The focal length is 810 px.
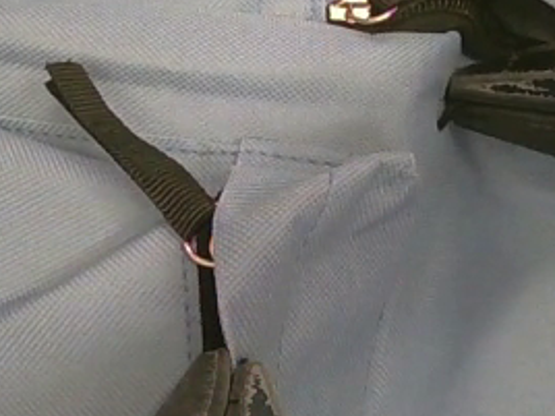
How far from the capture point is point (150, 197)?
16.8 centimetres

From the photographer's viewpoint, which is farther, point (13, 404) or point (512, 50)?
point (512, 50)

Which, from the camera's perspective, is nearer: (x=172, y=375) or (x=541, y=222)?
(x=172, y=375)

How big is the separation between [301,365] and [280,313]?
14 millimetres

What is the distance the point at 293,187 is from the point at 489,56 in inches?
2.82

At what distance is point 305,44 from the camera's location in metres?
0.190

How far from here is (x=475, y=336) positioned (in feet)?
0.701

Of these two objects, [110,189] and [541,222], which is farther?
[541,222]

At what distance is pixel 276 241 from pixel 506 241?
0.287ft

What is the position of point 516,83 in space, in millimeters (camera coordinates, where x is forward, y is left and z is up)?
(186, -55, 28)

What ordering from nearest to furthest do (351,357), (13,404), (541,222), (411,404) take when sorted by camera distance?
(13,404) → (351,357) → (411,404) → (541,222)

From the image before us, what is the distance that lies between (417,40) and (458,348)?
80 mm

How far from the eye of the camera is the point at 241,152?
0.591 feet

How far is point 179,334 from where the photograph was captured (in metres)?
0.169

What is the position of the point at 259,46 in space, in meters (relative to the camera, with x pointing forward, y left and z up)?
(0.188, 0.004, 0.037)

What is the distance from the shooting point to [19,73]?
0.589ft

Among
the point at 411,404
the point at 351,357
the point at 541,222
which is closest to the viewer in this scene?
the point at 351,357

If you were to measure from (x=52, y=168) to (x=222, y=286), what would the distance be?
0.167 feet

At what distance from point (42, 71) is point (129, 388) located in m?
0.072

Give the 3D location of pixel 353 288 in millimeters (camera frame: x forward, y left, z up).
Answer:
(176, -16, -18)

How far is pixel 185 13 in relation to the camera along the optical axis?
0.188 m

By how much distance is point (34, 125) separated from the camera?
0.180 metres

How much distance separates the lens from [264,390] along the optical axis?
0.405 feet
